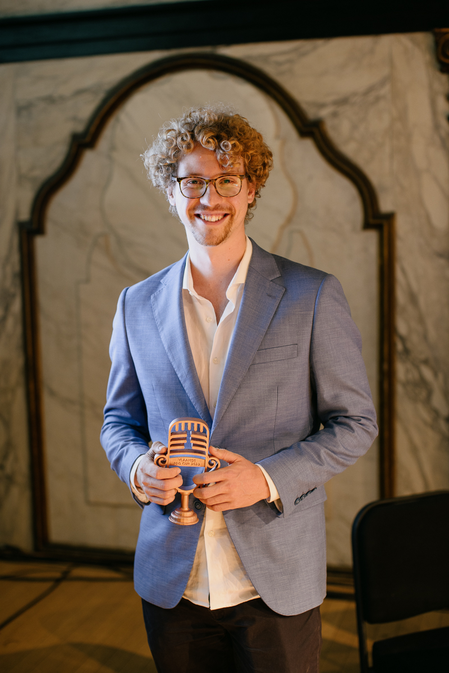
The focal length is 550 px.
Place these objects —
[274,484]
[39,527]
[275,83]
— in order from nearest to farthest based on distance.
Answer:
[274,484]
[275,83]
[39,527]

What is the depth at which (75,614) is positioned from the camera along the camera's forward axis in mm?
2928

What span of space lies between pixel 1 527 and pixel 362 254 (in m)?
2.87

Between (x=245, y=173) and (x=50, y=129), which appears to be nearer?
(x=245, y=173)

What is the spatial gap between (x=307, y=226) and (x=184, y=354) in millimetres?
1795

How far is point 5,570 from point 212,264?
2864 millimetres

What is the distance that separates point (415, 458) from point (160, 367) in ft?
6.83

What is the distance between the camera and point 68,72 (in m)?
3.24

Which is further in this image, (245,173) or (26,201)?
(26,201)

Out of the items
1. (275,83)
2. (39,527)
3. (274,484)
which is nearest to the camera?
(274,484)

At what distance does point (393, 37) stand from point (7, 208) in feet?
7.99

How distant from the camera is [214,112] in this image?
5.13ft

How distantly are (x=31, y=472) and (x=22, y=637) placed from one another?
3.49ft

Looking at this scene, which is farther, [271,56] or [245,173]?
[271,56]

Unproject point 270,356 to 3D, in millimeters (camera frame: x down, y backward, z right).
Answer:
(52, -1425, 119)

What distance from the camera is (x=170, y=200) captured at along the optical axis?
1627 millimetres

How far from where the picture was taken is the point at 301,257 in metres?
3.07

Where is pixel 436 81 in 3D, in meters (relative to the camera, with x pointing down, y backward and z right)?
(-1.34, -2.88, 1.12)

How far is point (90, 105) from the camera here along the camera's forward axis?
323 centimetres

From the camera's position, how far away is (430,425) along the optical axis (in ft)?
10.0

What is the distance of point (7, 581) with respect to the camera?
331cm

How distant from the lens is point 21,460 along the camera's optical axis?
3.57 metres

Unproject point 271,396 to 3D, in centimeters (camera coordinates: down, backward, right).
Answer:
(16, -143, 12)
